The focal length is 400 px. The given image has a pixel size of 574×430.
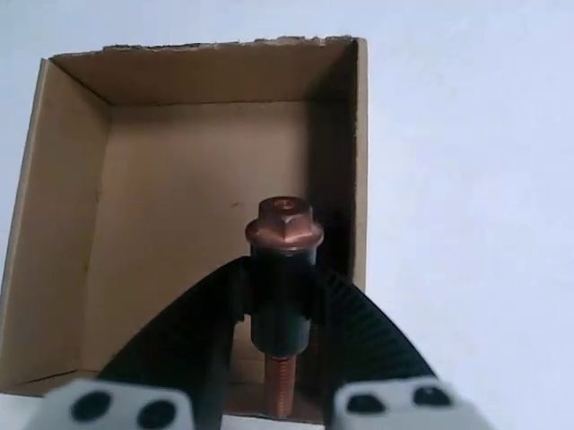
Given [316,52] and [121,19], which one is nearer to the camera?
[316,52]

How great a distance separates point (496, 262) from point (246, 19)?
199 mm

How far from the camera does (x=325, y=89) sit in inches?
8.36

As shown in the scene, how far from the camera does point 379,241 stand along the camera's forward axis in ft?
0.68

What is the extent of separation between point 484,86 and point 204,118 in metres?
0.15

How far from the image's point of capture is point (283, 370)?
0.457 feet

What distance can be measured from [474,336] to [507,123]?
10.8 centimetres

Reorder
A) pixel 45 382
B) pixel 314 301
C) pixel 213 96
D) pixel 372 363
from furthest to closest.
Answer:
1. pixel 213 96
2. pixel 45 382
3. pixel 314 301
4. pixel 372 363

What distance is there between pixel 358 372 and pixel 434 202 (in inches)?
5.51

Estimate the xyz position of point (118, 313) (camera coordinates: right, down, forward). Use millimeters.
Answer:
(-94, 53, 217)

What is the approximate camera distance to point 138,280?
0.22 meters

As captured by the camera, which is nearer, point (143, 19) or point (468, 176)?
point (468, 176)

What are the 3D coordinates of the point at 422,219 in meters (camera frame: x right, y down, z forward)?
(0.065, 0.002, 0.205)

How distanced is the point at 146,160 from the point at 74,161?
1.44 inches

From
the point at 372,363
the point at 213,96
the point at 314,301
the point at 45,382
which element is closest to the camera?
the point at 372,363

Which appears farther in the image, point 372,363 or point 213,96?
point 213,96

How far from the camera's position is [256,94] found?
0.22 m

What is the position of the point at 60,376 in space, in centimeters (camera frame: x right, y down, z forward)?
(-11.3, 7.8, 19.6)

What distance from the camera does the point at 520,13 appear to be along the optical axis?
22.0cm

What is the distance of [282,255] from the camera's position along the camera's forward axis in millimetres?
116

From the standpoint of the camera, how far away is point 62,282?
204mm

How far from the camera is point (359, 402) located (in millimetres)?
75

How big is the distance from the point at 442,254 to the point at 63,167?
0.20 metres
